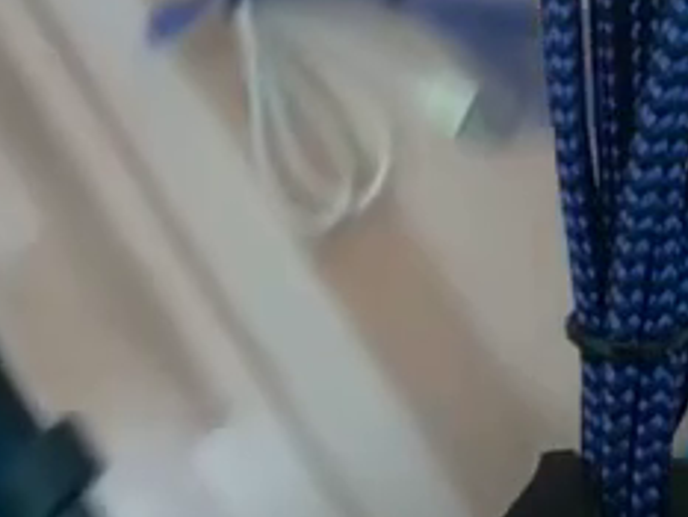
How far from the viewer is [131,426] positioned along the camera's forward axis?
0.375 m

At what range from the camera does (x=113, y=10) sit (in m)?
0.361

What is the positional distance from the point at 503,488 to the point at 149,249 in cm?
15.4

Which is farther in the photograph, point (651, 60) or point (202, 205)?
point (202, 205)

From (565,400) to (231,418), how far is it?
4.94 inches

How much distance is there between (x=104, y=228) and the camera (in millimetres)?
372

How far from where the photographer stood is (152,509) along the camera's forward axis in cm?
37.4

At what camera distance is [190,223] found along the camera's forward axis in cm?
35.1

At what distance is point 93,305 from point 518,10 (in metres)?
0.194

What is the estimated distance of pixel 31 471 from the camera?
0.397 meters

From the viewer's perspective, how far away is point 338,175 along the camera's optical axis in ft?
1.040

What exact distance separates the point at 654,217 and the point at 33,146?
33.8 cm

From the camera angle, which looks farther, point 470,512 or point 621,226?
point 470,512

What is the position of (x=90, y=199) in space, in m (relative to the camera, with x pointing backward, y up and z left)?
(-0.375, 0.021, 0.089)

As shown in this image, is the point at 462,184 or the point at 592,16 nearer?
the point at 592,16

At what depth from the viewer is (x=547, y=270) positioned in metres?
0.281

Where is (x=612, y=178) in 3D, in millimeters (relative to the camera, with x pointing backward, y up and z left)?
(-86, 7, -25)

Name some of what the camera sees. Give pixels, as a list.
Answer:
- bundled blue cable (642, 181)
